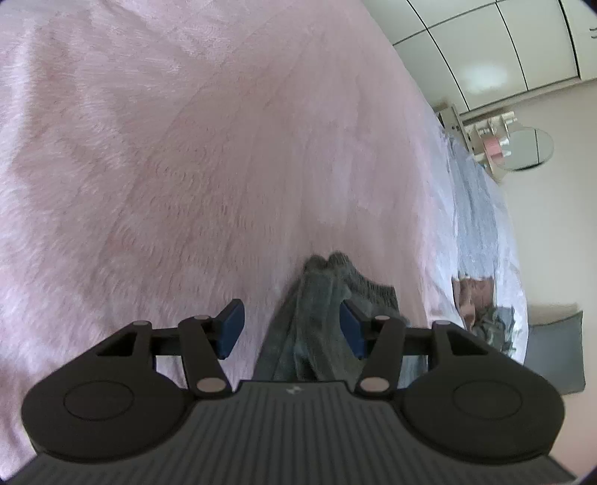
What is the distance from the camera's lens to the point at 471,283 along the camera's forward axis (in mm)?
799

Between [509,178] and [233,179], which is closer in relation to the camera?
[233,179]

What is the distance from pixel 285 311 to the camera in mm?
203

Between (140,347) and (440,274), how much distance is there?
652 millimetres

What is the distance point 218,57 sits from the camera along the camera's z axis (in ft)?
0.737

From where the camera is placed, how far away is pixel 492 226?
3.122ft

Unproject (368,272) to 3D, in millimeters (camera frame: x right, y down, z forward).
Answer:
(93, 44, 324)

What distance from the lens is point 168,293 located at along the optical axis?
145mm

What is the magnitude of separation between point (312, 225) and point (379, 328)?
17.2 cm

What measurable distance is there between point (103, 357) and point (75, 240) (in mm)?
84

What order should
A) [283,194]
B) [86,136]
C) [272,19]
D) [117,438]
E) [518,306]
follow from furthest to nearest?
1. [518,306]
2. [272,19]
3. [283,194]
4. [86,136]
5. [117,438]

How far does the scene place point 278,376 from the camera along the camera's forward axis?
0.579 feet

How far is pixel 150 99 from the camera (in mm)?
165

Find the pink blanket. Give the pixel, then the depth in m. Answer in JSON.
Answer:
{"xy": [187, 168], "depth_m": 0.177}

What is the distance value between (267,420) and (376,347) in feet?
0.140

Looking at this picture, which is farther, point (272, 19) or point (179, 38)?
point (272, 19)

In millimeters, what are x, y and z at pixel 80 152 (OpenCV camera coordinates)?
(-122, -49, 120)

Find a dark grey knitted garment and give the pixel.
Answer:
(317, 310)

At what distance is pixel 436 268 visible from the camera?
0.558m

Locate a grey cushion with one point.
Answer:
[556, 354]
